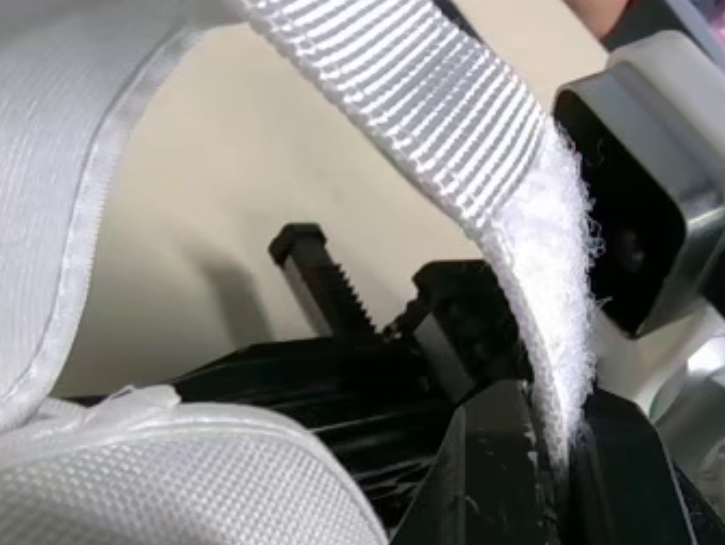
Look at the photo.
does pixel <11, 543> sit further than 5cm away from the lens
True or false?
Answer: True
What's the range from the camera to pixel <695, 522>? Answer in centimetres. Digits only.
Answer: 6.5
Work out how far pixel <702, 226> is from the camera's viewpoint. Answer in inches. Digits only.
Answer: 5.5
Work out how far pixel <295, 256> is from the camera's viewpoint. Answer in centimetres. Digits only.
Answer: 21.8
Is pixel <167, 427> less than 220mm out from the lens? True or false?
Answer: True
